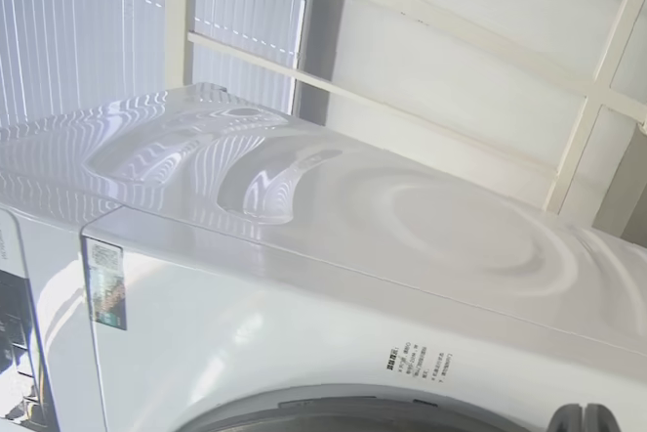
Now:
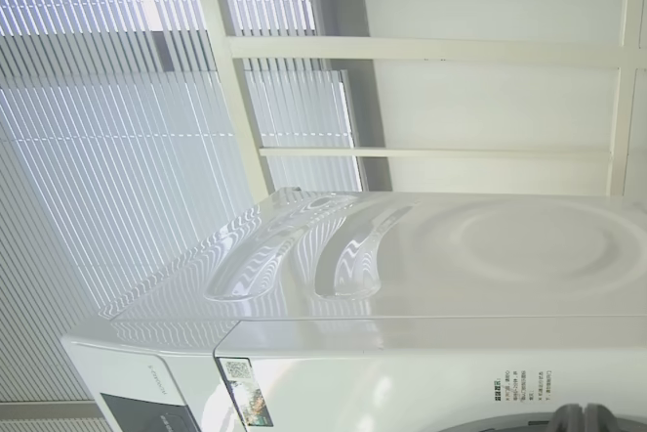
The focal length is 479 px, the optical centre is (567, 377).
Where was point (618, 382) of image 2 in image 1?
[513, 383]
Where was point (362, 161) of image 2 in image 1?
[301, 86]
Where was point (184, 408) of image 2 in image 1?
[24, 281]
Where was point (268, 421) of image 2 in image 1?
[122, 323]
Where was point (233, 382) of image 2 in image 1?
[94, 269]
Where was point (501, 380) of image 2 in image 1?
[398, 350]
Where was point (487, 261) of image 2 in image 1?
[413, 231]
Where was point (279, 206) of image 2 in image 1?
[191, 101]
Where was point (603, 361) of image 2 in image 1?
[504, 359]
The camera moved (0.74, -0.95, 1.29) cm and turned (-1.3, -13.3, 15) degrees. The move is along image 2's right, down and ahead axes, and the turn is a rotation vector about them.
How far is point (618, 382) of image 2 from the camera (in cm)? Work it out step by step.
Same point in image 1: (513, 383)
Lens distortion: small
Corrected for the turn = (513, 383) rotated by (1.3, 13.3, -15) degrees = (625, 371)
Parallax in y = 371 − 382 = -11 px
Pixels from centre = 371 − 377 = -6 px
Depth = (focal length × move down − pixels from centre × move ahead) / parallax = (479 × (-0.95) − (-6) × 1.29) / (-11) = (-455.05 − (-7.74)) / (-11) = -447.31 / (-11) = 40.7 cm
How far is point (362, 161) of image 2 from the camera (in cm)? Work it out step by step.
Same point in image 1: (301, 86)
Lens distortion: small
Corrected for the turn = (301, 86) rotated by (1.3, 13.3, -15) degrees = (370, 161)
Parallax in x = 370 − 362 = 8 px, too small to triangulate
Depth ≈ 124.7 cm
